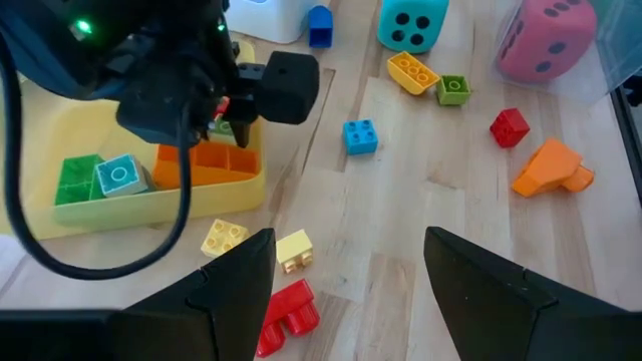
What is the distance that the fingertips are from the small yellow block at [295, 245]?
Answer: 18.0 cm
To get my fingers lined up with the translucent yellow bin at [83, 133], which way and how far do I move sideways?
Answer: 28.9 cm to the left
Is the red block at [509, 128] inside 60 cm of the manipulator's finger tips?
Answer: yes
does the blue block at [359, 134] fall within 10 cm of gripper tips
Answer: no
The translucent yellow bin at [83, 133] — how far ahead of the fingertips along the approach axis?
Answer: 27.2 cm
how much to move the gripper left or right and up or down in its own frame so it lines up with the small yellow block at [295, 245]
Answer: 3.5 cm to the left; 9.1 cm down
